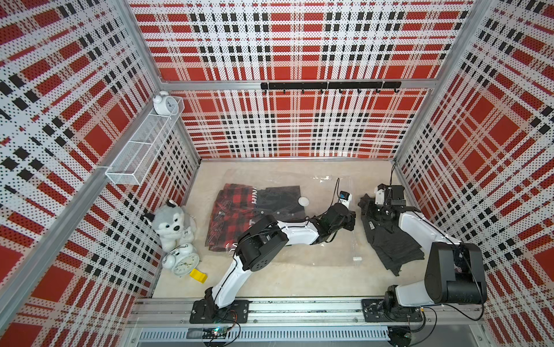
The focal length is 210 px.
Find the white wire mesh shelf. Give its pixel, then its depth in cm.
(130, 166), 69.3 cm
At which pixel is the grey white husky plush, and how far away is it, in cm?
(174, 226), 78.4 cm
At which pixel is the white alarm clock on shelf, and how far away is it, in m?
(164, 103), 0.810 m
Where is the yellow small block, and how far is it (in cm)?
(202, 277), 80.8 cm
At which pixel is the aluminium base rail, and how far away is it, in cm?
(270, 321), 74.5 cm
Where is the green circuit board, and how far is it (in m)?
(219, 332), 0.708 m
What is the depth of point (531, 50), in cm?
58.4
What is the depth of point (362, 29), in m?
0.776
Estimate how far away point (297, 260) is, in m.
0.858
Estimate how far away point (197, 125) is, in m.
1.095
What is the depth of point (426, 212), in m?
1.030
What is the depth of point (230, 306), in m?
0.659
